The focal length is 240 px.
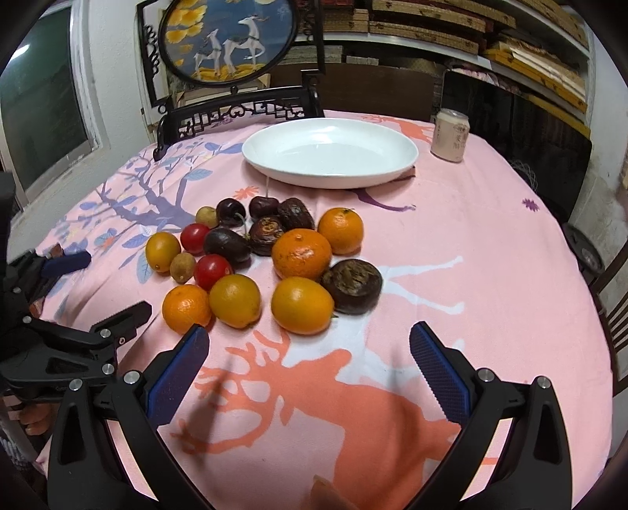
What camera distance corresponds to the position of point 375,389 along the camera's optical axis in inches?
5.02

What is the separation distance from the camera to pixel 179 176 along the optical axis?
338 mm

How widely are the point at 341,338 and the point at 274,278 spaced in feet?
0.24

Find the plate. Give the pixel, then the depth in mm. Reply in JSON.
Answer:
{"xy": [329, 151], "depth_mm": 359}

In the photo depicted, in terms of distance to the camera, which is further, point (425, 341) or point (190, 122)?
point (190, 122)

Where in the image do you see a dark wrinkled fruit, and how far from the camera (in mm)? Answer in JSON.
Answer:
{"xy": [352, 286], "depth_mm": 158}

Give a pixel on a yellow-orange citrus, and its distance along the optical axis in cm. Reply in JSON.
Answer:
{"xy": [302, 306], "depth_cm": 14.3}

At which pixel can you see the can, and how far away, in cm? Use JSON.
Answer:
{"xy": [450, 135], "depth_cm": 32.5}

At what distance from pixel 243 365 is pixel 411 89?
1219 millimetres

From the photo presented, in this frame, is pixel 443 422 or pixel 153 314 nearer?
pixel 443 422

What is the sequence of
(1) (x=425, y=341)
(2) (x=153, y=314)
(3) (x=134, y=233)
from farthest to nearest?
(3) (x=134, y=233) → (2) (x=153, y=314) → (1) (x=425, y=341)

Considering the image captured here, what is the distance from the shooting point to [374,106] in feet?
3.19

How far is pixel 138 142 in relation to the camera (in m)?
1.03

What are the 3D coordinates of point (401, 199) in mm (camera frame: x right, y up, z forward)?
(106, 66, 265)

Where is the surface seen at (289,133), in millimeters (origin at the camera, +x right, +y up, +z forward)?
(-39, 220, 393)

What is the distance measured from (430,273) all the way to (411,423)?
4.89 inches

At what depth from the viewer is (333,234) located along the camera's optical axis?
19.2 centimetres

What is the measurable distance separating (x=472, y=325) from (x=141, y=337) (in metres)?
0.26

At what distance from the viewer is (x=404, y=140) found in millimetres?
333

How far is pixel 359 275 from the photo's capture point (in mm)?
162

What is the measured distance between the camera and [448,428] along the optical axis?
0.10 metres
